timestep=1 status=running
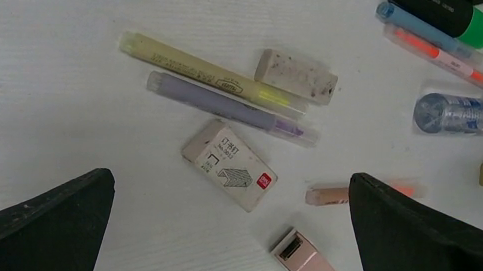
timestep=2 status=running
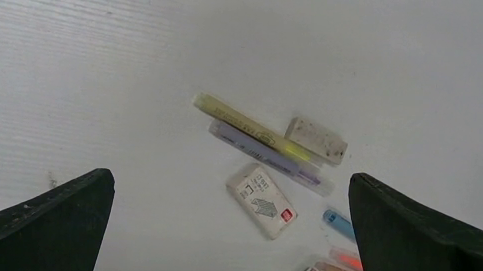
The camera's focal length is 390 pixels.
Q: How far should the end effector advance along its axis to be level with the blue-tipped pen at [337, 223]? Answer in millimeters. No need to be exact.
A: Roughly 73 mm
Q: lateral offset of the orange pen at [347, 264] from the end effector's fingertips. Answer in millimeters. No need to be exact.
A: 97 mm right
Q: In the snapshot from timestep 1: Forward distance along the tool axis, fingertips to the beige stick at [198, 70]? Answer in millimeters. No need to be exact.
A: Roughly 79 mm
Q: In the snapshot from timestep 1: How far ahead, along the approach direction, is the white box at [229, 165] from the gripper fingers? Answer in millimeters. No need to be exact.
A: Roughly 49 mm
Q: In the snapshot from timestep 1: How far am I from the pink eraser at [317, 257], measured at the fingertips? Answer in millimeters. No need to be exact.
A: Roughly 141 mm
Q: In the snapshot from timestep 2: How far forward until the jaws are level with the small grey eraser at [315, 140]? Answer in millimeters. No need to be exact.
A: Roughly 120 mm
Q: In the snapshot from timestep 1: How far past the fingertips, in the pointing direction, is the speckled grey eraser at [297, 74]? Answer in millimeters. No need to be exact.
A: Roughly 98 mm
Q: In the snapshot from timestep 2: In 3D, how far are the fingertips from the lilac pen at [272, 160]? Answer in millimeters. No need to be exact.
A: Roughly 165 mm
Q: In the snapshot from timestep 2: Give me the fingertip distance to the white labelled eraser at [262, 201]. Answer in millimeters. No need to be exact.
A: Roughly 158 mm
